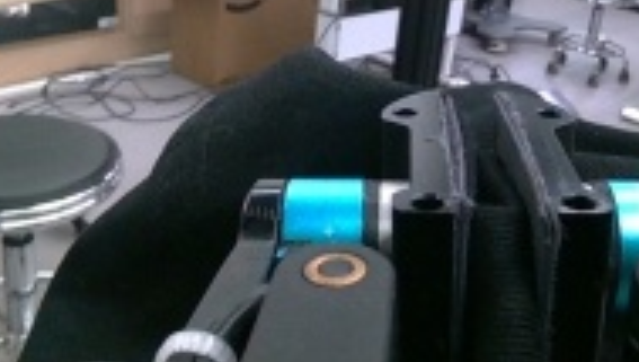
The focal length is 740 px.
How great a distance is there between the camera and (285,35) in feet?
9.252

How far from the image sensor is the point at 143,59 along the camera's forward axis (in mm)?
2959

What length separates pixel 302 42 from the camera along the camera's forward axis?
9.483ft

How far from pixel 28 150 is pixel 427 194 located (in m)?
1.196

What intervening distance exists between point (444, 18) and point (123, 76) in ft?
5.203

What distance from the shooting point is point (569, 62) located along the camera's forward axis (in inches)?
135.38

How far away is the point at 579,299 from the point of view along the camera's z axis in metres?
0.081

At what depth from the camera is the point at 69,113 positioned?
2.474m

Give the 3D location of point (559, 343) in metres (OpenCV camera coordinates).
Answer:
(0.027, 0.018, 0.083)

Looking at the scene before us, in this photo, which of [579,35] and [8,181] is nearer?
[8,181]

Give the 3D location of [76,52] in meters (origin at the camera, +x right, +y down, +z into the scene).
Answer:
(-0.876, -0.472, 2.744)

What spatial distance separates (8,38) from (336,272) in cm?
274.0

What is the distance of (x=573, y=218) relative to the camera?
7.9 cm

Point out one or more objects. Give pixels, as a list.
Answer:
- black cloth (191, 224)

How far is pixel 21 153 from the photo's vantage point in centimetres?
117.9

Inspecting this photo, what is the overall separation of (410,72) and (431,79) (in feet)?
0.162

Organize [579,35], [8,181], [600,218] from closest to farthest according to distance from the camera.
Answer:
[600,218] → [8,181] → [579,35]
